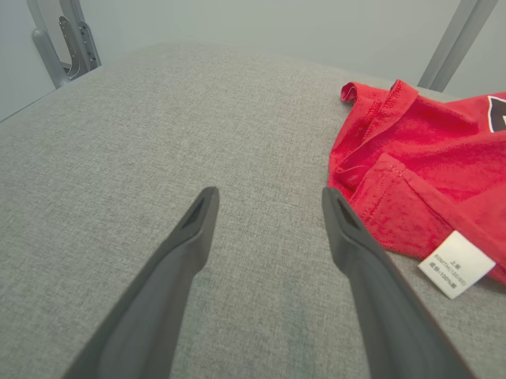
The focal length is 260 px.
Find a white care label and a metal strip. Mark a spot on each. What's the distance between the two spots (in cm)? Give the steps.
White care label: pixel (458, 263), depth ≈ 14.1 cm
Metal strip: pixel (441, 65), depth ≈ 59.4 cm
Difference across the image ≈ 44.9 cm
Depth difference = 59.4 - 14.1 = 45.3 cm
Straight-line distance = √(difference across the image² + depth difference²) = √(44.9² + 45.3²) = 63.8 cm
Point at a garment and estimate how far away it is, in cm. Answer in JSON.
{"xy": [476, 166], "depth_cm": 19.5}
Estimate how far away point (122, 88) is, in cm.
26.8
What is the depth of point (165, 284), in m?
0.068
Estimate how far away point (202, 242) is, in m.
0.084
